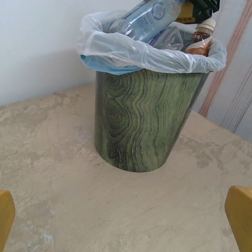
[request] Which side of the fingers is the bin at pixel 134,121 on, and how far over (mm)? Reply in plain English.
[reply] To be in line with the bin at pixel 134,121, the fingertips should slide 31 mm to the right.
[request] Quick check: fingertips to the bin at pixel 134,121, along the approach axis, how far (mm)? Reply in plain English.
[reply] Along the tool axis, the bin at pixel 134,121 sits beyond the tool tip by 270 mm.
